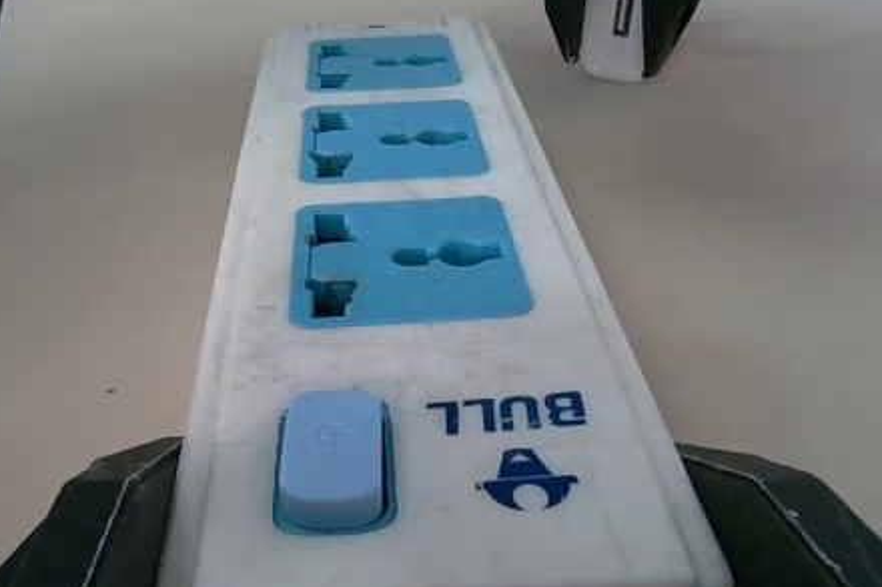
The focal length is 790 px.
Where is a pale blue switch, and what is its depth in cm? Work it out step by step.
Pixel: (331, 481)
Edges: (279, 460), (383, 460)
Span in pixels = 383 − 279 = 104 px
Real span ≈ 1.0 cm
Depth = focal length × real span / span in pixels = 790 × 1.0 / 104 = 7.6 cm
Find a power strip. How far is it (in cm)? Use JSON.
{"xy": [437, 531], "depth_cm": 7.5}
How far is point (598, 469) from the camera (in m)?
0.079
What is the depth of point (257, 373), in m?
0.093
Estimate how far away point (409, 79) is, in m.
0.160
